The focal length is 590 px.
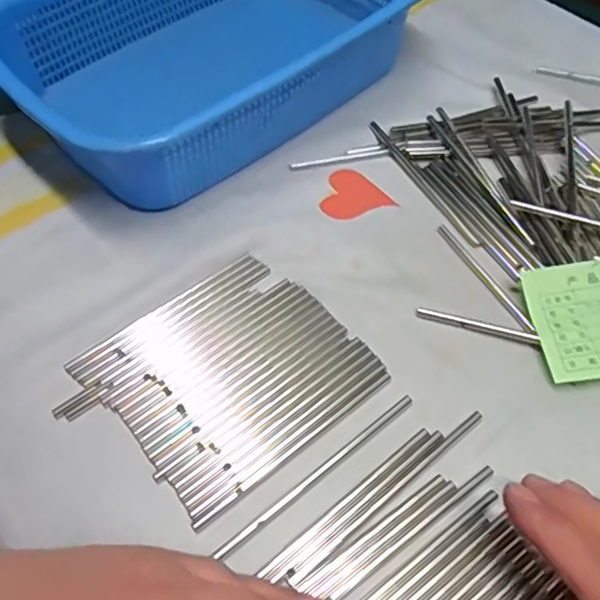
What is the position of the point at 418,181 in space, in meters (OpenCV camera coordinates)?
(0.078, -0.078, 0.389)

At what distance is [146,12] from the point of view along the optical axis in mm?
471

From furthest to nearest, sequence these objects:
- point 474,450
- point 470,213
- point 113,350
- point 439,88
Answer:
point 439,88, point 470,213, point 113,350, point 474,450

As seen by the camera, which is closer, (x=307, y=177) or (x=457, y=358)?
(x=457, y=358)

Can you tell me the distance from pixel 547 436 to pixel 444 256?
117 mm

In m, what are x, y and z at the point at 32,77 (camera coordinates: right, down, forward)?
(-0.199, -0.166, 0.435)

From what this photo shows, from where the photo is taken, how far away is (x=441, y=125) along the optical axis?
0.406 m

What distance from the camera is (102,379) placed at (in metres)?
0.313

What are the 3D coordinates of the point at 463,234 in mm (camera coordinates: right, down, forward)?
(101, -41, 363)

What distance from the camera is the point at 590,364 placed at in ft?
0.991

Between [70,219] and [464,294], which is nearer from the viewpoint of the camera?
[464,294]

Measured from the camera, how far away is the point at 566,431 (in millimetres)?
292

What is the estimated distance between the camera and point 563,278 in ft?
1.067

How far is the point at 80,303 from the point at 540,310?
0.256 metres

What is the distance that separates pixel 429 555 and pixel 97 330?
0.204 metres

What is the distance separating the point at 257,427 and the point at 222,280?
3.67 inches

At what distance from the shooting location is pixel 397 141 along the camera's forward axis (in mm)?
405

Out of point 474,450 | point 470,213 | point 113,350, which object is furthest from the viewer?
point 470,213

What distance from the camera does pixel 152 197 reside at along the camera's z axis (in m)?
0.370

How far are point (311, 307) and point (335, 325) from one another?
0.017 m

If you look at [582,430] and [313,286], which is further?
[313,286]

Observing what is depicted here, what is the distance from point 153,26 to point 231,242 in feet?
0.785

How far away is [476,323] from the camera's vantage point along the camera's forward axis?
32.4cm
